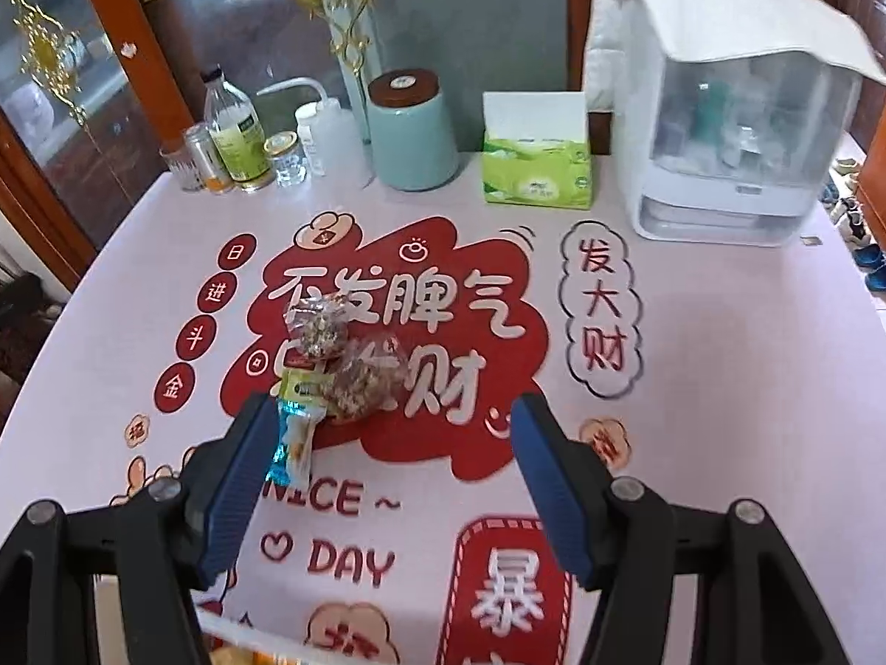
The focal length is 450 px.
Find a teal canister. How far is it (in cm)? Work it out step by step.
Pixel: (414, 150)
Edge pixels: (370, 138), (451, 122)
Apparent size = sqrt((451 - 370)^2 + (138 - 122)^2) = 83 px
Actual size ≈ 9.9 cm
Distance from the camera = focal length * actual size / apparent size = 450 * 9.9 / 83 = 53.7 cm
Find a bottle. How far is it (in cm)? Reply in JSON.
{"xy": [238, 137], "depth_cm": 57.6}
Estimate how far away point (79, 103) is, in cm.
71.2
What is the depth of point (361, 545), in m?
0.32
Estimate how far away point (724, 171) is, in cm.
34.4
